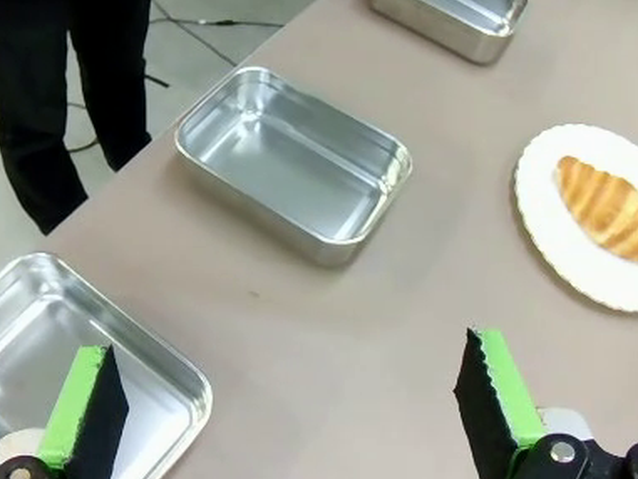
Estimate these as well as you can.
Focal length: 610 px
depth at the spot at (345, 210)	54.0 cm
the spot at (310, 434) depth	43.9 cm
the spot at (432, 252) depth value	53.7 cm
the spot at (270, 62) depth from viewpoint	62.8 cm
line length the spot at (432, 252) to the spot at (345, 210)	8.6 cm
